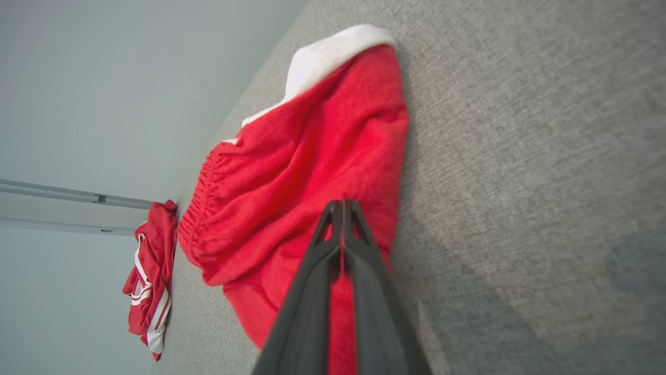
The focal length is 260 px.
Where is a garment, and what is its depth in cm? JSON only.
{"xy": [146, 287], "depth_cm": 36.7}
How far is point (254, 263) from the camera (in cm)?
14.6
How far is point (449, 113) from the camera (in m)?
0.110
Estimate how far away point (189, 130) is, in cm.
69.3
